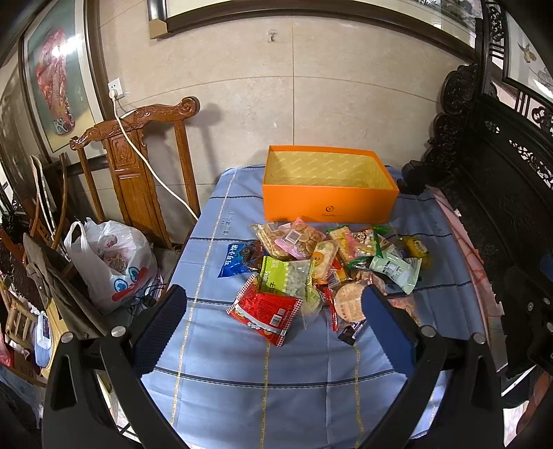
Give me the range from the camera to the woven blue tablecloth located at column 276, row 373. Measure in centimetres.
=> 30.1
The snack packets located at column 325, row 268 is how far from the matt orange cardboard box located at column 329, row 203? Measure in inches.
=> 7.4
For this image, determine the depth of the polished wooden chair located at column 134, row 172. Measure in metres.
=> 0.627
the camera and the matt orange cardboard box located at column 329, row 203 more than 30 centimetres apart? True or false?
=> True.
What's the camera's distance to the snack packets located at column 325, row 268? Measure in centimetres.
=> 36.5
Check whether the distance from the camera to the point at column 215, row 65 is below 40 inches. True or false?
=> True.
